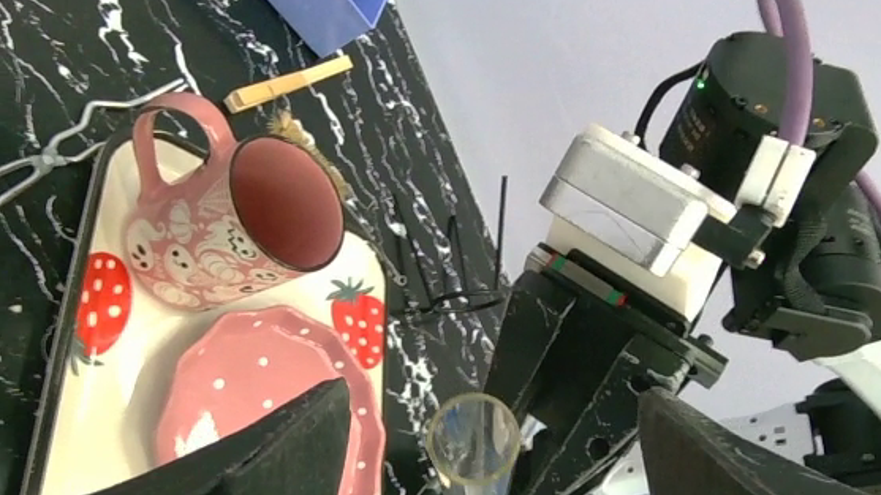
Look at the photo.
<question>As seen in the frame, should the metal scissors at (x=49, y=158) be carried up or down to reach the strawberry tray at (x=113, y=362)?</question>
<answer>down</answer>
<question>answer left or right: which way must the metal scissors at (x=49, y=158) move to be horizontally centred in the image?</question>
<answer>right</answer>
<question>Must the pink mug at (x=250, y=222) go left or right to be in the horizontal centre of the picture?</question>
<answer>right</answer>
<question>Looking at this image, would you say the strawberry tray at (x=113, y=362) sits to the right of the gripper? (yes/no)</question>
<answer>no</answer>
